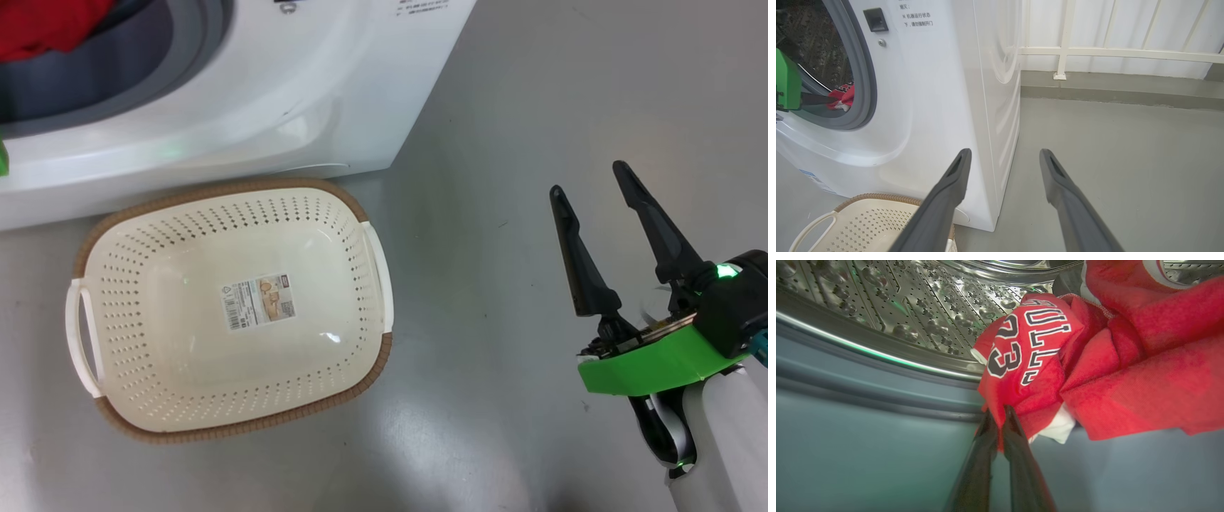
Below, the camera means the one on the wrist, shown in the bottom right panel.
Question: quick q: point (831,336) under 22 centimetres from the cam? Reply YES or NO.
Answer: YES

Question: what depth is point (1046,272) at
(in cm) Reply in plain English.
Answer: The distance from the camera to point (1046,272) is 28.1 centimetres.

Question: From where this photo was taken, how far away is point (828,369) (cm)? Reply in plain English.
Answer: The z-distance from the camera to point (828,369) is 8.9 centimetres.

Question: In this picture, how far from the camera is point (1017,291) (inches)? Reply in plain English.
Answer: The depth of point (1017,291) is 11.0 inches.

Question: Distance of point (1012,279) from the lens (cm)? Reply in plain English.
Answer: Seen from the camera, point (1012,279) lies at a depth of 28.2 centimetres.

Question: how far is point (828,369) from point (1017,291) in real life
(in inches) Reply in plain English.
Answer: As the crow flies, point (1017,291) to point (828,369) is 10.9 inches.

